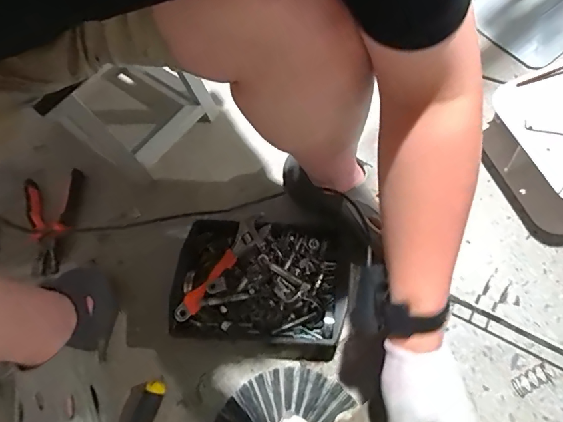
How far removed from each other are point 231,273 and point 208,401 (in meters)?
0.188

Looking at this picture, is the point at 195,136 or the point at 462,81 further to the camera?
the point at 195,136

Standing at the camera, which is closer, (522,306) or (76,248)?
(522,306)

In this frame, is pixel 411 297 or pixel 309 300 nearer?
pixel 411 297

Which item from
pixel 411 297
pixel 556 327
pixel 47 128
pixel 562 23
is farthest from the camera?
pixel 47 128

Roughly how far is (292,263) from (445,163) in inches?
13.84

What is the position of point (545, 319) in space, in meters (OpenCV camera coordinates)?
(0.396, 0.163, 0.598)

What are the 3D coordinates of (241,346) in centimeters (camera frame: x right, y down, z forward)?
(-5.4, 20.4, 68.4)

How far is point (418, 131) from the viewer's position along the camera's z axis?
0.355 m

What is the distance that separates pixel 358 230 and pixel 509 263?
246mm

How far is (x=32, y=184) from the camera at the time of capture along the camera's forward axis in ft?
2.801

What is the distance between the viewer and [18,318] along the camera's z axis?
56.2 cm

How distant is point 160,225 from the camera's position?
31.54 inches

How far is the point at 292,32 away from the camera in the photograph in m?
0.267

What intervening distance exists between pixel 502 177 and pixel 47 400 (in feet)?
2.456

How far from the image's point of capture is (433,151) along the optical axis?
354 millimetres

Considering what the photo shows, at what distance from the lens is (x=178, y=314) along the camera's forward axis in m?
0.645

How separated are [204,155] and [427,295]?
1.828 ft

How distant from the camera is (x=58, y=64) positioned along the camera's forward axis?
18.65 inches

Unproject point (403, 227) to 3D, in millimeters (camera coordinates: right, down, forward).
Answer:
(116, 15, 389)

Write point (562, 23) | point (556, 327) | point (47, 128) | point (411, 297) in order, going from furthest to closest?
point (47, 128)
point (562, 23)
point (556, 327)
point (411, 297)

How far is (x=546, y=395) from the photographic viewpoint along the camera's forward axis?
56.1 centimetres

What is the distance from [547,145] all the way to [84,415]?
2.472ft
